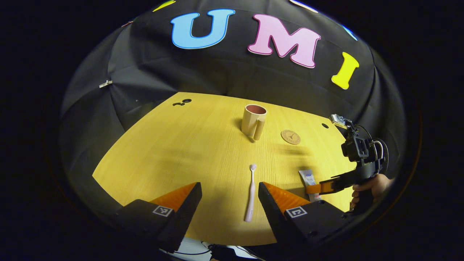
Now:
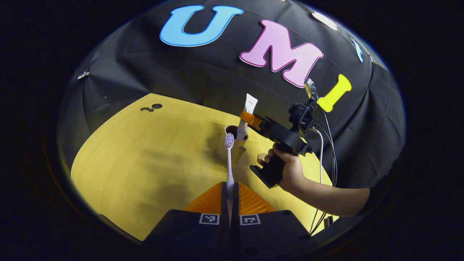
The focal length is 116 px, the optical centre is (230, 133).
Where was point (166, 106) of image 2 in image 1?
[195, 100]
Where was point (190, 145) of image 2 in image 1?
[219, 126]
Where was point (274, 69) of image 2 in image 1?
[281, 55]
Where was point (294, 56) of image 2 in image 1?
[295, 41]
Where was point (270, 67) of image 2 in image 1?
[277, 54]
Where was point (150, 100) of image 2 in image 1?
[179, 98]
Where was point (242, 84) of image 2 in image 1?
[258, 72]
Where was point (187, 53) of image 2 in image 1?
[202, 54]
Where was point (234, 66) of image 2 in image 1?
[246, 57]
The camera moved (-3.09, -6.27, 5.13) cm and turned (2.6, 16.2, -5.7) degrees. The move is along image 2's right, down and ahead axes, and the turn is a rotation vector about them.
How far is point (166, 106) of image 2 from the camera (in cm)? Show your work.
In image 1: (195, 100)
Lens distortion: too large to triangulate
Estimated depth: about 47.3 cm
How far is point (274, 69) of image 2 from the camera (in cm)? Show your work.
In image 1: (281, 55)
Lens distortion: too large to triangulate
Estimated depth: about 40.3 cm
